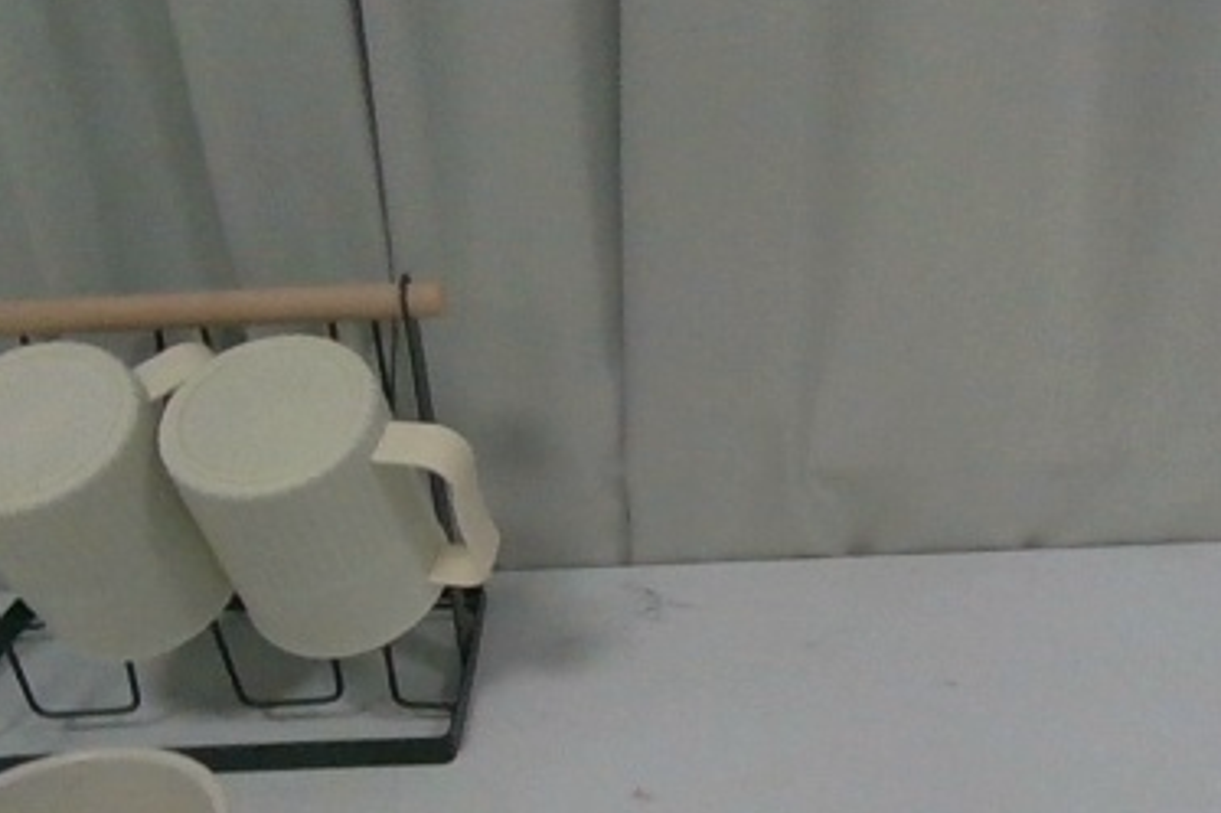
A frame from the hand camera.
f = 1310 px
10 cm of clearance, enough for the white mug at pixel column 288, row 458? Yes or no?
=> yes
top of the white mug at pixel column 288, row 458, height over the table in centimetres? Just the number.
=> 17.0
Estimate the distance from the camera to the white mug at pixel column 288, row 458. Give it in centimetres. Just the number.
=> 42.7
